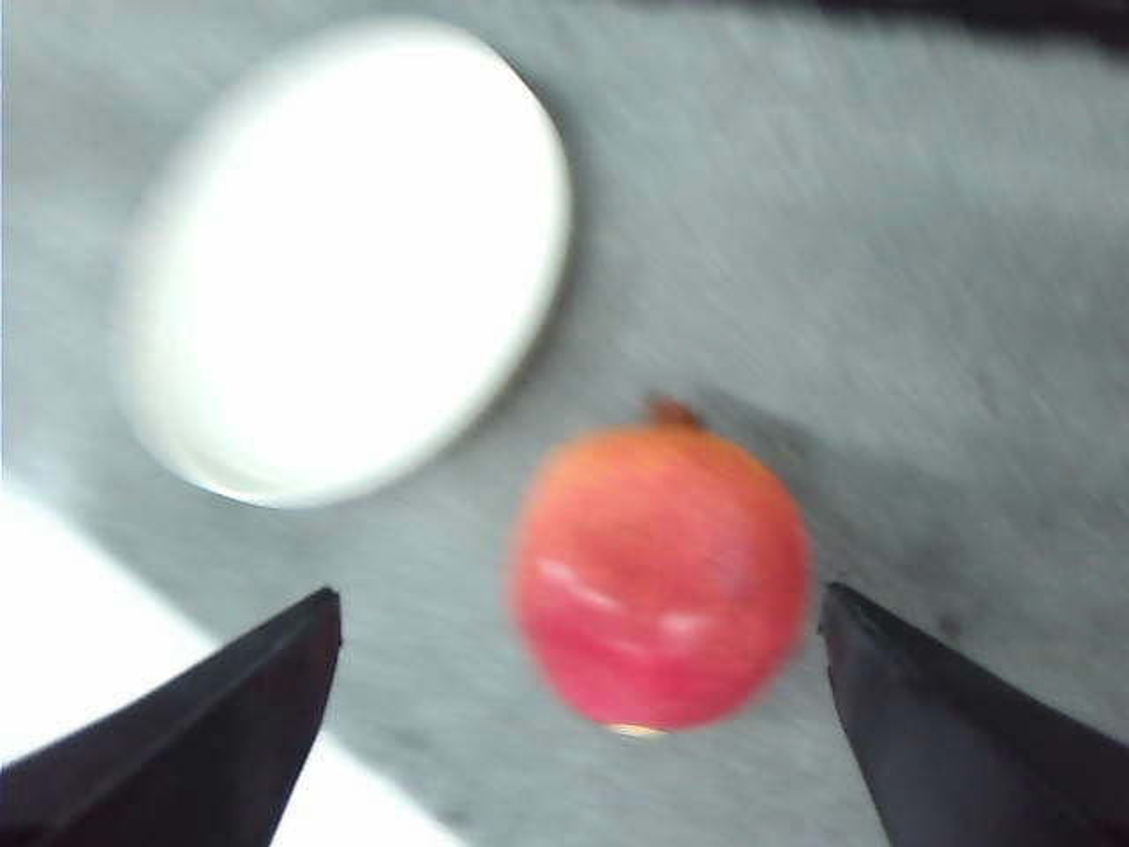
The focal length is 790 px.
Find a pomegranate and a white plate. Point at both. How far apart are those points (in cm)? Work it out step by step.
Pomegranate: pixel (660, 579), depth: about 17.6 cm
White plate: pixel (344, 256), depth: about 33.9 cm
Gap across the image: about 15.7 cm
Depth gap = 33.9 - 17.6 = 16.3 cm
Total distance = sqrt(gap across the image^2 + depth gap^2) = sqrt(15.7^2 + 16.3^2) = 22.6 cm
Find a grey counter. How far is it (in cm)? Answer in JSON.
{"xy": [918, 299], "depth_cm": 24.0}
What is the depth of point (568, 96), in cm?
31.6
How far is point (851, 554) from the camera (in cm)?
22.9
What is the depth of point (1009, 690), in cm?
9.1
